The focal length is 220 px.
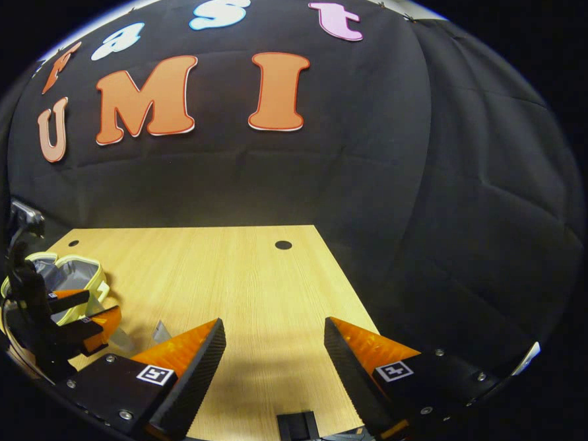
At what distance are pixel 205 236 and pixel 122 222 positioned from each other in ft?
1.237

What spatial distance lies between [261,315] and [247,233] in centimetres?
38.7

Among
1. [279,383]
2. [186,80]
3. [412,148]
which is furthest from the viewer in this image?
[412,148]

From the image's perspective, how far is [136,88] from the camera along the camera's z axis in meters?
0.385

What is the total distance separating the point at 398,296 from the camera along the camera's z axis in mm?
785

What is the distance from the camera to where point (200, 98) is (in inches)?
18.99

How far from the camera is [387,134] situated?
2.062 ft

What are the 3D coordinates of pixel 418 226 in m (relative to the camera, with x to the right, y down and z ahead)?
(0.457, 0.018, 0.687)

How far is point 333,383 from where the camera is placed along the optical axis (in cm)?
25.7

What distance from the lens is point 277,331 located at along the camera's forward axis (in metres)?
0.367

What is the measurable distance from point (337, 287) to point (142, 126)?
2.560 ft

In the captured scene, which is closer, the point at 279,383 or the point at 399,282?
the point at 279,383

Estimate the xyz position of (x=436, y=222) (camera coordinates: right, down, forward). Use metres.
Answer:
(0.494, 0.002, 0.616)

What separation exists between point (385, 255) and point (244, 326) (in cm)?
66.4

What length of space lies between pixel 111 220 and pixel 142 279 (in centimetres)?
41.3

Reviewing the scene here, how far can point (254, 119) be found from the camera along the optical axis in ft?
1.854

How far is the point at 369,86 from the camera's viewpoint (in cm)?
55.5

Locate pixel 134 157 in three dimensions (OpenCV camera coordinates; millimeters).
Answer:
(-511, -246, 525)

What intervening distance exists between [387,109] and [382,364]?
77.5 centimetres

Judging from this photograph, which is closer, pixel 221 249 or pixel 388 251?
pixel 221 249

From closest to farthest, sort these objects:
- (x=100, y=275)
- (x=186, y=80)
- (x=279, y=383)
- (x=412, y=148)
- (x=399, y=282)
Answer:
(x=279, y=383), (x=100, y=275), (x=186, y=80), (x=412, y=148), (x=399, y=282)

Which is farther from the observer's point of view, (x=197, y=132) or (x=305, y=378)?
(x=197, y=132)

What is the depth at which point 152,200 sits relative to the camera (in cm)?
63.4
